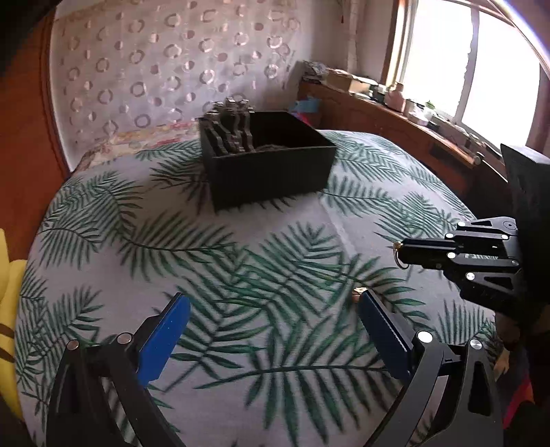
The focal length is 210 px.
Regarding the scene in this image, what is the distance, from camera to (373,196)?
24.3cm

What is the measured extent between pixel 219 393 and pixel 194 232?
0.432 ft

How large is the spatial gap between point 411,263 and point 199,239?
0.600ft

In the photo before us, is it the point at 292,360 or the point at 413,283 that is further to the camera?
the point at 413,283

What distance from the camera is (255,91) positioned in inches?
67.92

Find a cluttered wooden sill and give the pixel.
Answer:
[366,105]

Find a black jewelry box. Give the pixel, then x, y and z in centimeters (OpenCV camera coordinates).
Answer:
(268, 161), at (-0.5, -6.3, 17.8)

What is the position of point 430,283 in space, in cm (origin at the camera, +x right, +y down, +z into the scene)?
(15.2, 4.8, 16.1)

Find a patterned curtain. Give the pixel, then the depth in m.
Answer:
(165,75), 1.265 m

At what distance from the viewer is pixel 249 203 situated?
0.208 meters

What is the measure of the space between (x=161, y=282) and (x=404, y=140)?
148.7 centimetres

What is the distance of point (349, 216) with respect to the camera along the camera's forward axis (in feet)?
0.693

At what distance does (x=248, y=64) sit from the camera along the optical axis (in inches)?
59.01

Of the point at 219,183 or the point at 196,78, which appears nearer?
the point at 219,183

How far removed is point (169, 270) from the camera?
0.487 ft

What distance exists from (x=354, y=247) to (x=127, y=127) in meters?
2.135

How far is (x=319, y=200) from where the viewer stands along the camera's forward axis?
0.733ft

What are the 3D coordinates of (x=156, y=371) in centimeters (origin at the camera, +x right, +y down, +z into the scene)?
(-4.9, 5.7, 6.3)

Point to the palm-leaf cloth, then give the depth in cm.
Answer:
(240,268), 15.8 cm

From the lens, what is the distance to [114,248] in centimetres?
15.4

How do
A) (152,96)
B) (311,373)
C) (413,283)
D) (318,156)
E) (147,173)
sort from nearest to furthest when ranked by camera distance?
1. (311,373)
2. (413,283)
3. (318,156)
4. (147,173)
5. (152,96)
